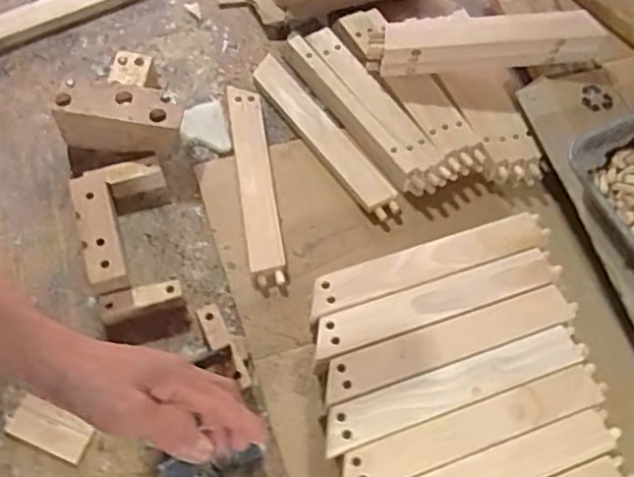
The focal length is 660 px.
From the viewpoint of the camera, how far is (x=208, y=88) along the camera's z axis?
922 mm

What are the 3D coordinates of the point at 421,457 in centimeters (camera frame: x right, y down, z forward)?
(10.0, 21.1, 63.5)

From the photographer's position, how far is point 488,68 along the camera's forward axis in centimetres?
89.1

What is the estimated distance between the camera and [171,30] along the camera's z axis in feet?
3.15

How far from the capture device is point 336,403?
2.139ft

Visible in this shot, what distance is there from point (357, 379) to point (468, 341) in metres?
0.13

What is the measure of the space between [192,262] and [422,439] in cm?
35.0

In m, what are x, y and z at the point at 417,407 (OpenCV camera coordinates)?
(0.100, 0.168, 0.656)

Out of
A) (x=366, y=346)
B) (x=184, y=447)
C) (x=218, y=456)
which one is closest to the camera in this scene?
(x=184, y=447)

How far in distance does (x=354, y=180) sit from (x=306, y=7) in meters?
0.38

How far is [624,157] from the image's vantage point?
796mm

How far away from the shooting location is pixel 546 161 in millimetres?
865

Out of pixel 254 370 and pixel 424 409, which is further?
pixel 254 370

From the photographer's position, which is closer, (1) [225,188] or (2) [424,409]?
(2) [424,409]

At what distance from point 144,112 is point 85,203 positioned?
13.2 cm

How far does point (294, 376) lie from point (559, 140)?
18.05 inches

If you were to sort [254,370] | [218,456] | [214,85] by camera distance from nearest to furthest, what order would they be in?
[218,456], [254,370], [214,85]

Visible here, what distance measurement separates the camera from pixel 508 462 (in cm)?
63.2

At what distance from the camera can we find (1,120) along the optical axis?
876mm

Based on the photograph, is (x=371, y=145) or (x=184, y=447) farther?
(x=371, y=145)

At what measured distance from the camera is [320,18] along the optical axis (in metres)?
0.97

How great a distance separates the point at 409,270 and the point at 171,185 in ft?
1.11

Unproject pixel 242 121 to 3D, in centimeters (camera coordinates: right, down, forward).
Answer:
(-10.0, -15.8, 88.9)
